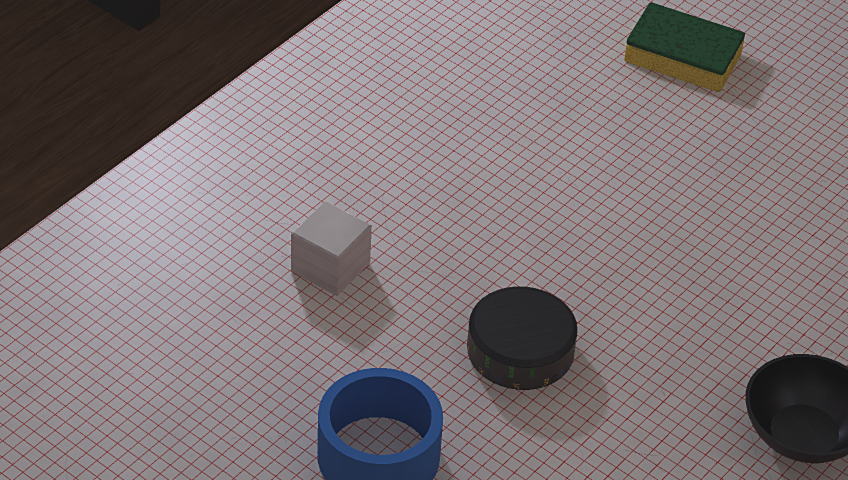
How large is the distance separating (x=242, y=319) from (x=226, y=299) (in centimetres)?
2.5

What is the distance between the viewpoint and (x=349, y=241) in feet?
6.234

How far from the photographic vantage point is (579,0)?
86.30 inches

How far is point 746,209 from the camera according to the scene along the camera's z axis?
2.012 meters

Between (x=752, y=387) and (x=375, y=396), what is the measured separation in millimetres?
289

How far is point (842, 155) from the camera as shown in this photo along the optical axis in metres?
2.064

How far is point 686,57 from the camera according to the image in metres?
2.103

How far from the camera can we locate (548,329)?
1859 millimetres

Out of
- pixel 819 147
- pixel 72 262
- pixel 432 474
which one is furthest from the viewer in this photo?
pixel 819 147

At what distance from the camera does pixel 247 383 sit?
1.853m

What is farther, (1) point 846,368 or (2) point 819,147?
(2) point 819,147

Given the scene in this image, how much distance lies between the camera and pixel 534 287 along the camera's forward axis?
1.938 m

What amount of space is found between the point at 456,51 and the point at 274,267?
1.022 feet

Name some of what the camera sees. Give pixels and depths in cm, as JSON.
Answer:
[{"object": "can", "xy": [521, 338], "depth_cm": 185.1}, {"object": "cube", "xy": [331, 248], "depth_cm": 189.4}]

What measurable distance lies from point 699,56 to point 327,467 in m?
0.562

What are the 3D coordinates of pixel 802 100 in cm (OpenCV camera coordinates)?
(33.4, -12.3, 211.1)

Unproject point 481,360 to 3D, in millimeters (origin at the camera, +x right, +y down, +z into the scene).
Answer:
(45, 94, 1854)

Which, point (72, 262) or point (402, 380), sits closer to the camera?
point (402, 380)
